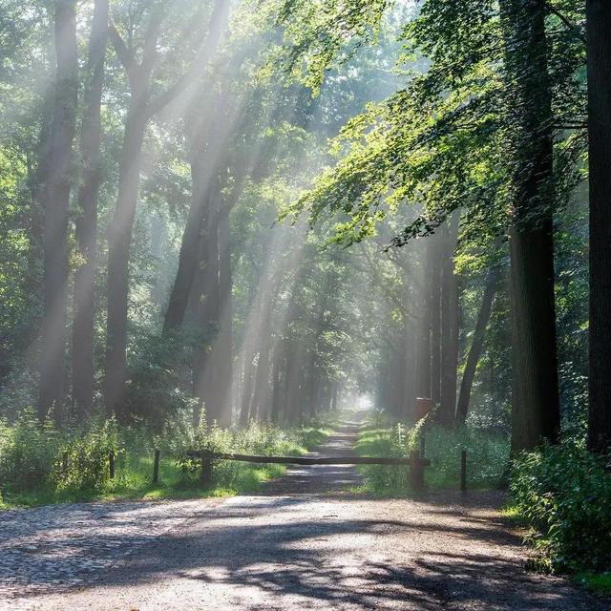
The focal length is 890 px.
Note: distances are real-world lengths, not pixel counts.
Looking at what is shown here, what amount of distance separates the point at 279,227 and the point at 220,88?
1473 centimetres

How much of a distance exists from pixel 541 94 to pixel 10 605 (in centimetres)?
1043

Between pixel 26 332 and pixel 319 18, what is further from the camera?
pixel 26 332

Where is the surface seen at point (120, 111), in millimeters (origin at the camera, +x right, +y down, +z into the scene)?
(-8704, -9154, 41781)

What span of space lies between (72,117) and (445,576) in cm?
2034

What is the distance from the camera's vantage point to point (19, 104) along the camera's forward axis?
3331 cm

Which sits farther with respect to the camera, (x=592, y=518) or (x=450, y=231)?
(x=450, y=231)

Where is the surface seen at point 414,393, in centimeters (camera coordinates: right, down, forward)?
(661, 534, 5366)

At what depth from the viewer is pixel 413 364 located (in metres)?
53.9

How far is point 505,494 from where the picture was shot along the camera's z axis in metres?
17.6

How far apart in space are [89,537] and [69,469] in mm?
6432

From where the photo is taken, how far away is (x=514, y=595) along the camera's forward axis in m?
8.15

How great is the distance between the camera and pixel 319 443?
46.9 meters

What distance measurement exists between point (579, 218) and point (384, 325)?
111ft

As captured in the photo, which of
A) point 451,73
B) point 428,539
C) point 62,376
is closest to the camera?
point 428,539

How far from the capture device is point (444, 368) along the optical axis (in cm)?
3341

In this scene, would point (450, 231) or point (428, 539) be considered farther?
point (450, 231)

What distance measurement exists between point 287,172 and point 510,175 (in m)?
23.7

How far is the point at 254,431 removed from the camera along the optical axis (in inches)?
1233

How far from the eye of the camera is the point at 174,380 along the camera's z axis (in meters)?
30.6

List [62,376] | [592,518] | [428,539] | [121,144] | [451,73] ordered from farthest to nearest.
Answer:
[121,144], [62,376], [451,73], [428,539], [592,518]

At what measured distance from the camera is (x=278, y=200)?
38.2m

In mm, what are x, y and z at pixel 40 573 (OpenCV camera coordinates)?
(-2745, 2774, 9188)
